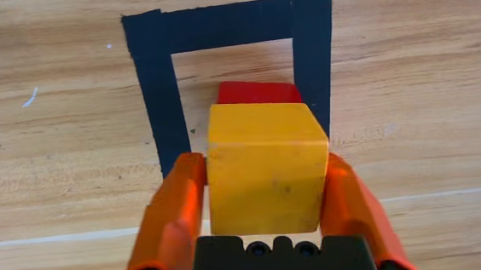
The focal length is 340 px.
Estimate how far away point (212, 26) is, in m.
0.165
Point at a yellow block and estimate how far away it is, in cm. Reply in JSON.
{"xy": [268, 148], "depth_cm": 11.7}
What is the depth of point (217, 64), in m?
0.174
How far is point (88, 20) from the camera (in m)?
0.161
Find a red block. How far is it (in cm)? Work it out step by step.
Location: (232, 91)
Endpoints: (218, 92), (298, 92)
Apparent span = 298 - 218 = 80 px
Actual span ≈ 4.2 cm
Distance from the camera = focal length · actual span / apparent span = 340 · 4.2 / 80 = 17.9 cm
